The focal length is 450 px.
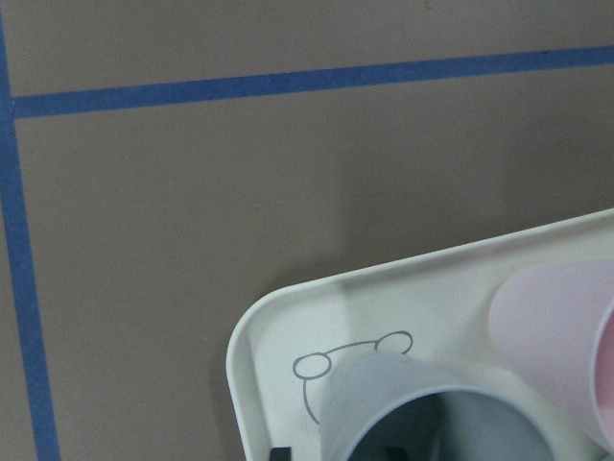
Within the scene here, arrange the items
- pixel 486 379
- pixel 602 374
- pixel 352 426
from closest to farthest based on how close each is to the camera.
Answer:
pixel 352 426, pixel 602 374, pixel 486 379

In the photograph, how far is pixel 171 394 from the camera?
207 millimetres

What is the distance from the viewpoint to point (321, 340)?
214 millimetres

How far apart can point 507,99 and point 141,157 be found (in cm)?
18.3

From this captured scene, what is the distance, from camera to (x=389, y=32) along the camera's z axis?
0.220 meters

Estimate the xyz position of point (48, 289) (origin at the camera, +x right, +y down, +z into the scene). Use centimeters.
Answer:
(-11.6, 2.5, 20.0)

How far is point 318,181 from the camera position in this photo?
215 mm

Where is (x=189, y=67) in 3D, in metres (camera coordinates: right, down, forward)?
(-0.055, -0.077, 0.208)

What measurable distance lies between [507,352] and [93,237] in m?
0.195

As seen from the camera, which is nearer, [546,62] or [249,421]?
[249,421]

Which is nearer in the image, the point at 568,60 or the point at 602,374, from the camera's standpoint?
the point at 602,374

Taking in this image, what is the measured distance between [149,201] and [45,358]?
0.084 meters

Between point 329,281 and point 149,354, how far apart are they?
9.0 centimetres

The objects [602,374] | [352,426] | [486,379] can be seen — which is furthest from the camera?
[486,379]

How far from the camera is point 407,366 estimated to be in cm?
20.6

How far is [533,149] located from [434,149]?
0.176 feet

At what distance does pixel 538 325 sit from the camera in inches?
6.84

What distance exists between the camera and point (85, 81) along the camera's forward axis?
20.2 cm

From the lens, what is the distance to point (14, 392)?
198 millimetres

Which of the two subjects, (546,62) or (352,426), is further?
(546,62)

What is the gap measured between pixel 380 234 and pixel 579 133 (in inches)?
4.72

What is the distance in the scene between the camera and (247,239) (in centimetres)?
21.1

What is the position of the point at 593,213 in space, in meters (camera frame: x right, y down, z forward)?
(0.143, -0.010, 0.223)
